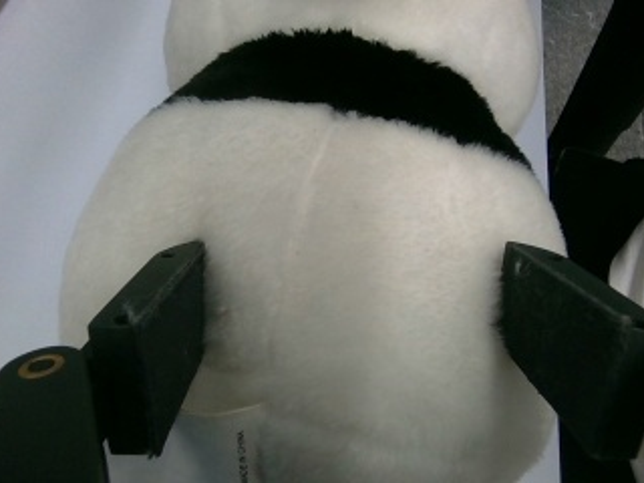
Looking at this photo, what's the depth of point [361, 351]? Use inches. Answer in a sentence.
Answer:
From the viewpoint of this photo, point [361, 351] is 3.6 in away.
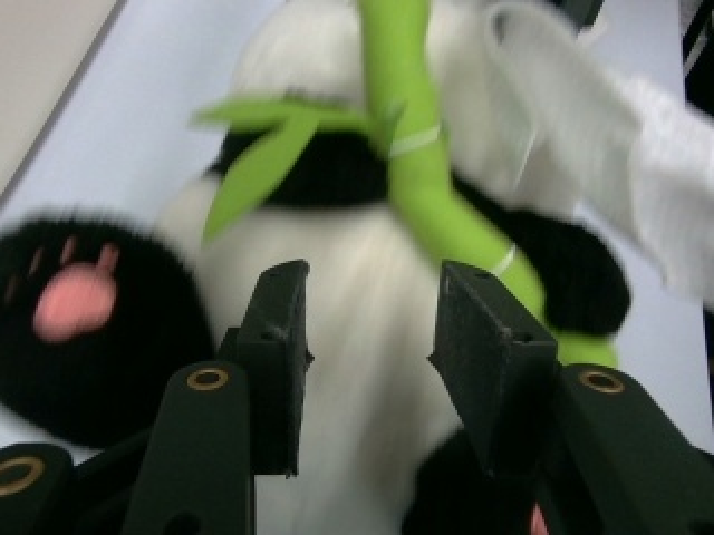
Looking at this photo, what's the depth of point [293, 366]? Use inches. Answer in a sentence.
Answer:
From the viewpoint of this photo, point [293, 366] is 3.1 in away.
